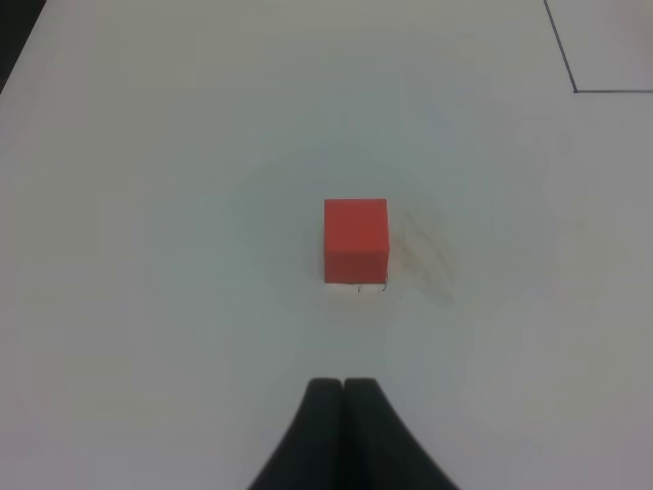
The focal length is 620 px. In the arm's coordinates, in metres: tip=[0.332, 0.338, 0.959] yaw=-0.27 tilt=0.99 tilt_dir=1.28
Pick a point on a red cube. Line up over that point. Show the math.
Red cube: pixel (357, 237)
Going straight down, the gripper lands: below the picture
Gap right in the picture ≈ 0.019 m
Gap up in the picture ≈ 0.168 m
Picture right, in the arm's axes = (cos(yaw), sin(yaw)) = (cos(-0.27), sin(-0.27)) = (0.964, -0.267)
Picture up, in the arm's axes = (-sin(yaw), cos(yaw)) = (0.267, 0.964)
Move = gap right * picture right + gap up * picture up = 0.019 * (0.964, -0.267) + 0.168 * (0.267, 0.964) = (0.063, 0.157) m
New position = tip + move = (0.332, 0.338) + (0.063, 0.157) = (0.395, 0.495) m
Distance to move = sqrt(0.063^2 + 0.157^2) = 0.169 m
Lined up to begin with (within 0.02 m)? 0.169 >= 0.02, so no
